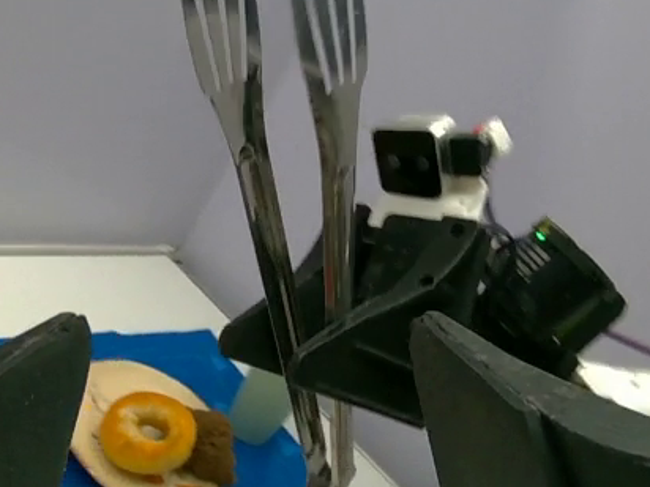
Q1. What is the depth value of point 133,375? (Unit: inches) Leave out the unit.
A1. 27.0

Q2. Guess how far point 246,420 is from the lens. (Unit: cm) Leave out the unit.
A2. 72.7

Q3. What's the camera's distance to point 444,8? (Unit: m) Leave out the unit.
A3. 0.901

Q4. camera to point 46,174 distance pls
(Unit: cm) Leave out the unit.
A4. 79.0

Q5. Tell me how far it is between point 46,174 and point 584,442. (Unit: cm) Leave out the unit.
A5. 83.0

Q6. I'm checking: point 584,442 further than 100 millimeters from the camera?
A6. no

